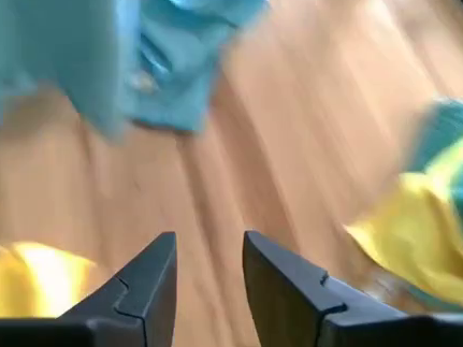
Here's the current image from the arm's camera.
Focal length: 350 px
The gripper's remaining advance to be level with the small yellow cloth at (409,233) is 7.1 inches.
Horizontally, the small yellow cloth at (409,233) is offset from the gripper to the right.
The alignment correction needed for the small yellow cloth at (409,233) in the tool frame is 7.6 inches right and 3.6 inches down.
